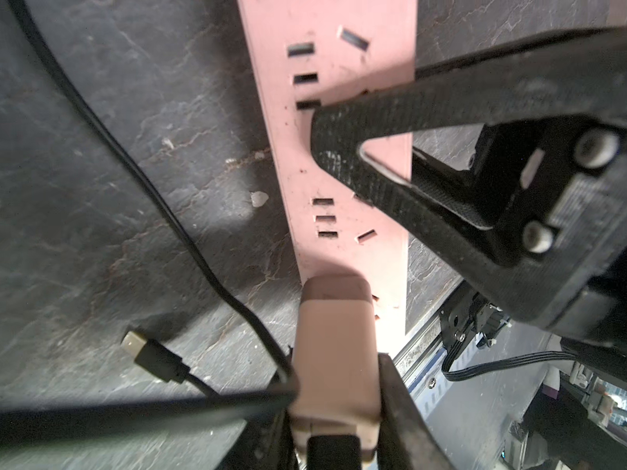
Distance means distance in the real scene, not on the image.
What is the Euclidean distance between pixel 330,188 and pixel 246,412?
I get 6.5 centimeters.

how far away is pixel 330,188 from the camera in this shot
Somewhere near 8.6 centimeters.

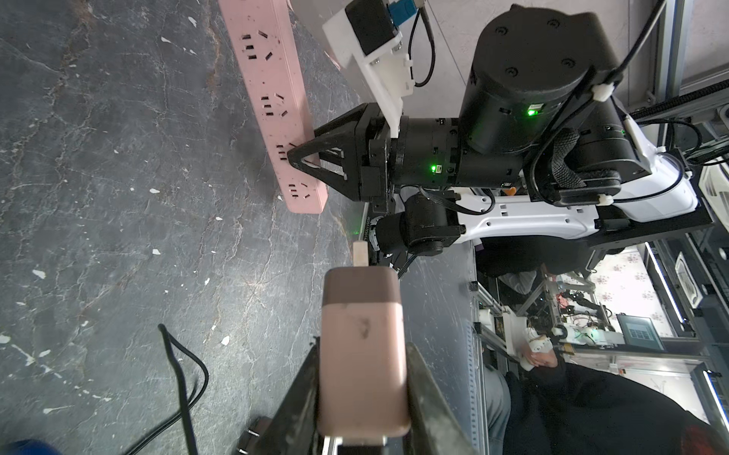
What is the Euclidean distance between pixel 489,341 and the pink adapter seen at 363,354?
I get 86.2 centimeters.

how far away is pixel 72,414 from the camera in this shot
Somewhere near 16.3 centimeters.

